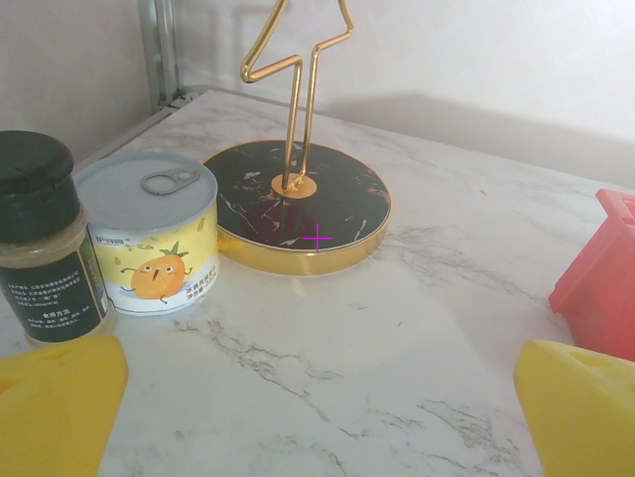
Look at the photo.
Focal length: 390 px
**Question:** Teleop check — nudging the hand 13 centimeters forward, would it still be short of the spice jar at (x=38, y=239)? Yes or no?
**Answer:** no

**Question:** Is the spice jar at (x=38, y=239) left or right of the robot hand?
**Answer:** left

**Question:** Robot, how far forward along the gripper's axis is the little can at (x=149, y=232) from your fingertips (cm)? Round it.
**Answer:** roughly 9 centimeters

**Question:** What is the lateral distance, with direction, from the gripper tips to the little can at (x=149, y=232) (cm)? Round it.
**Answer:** left 8 centimeters

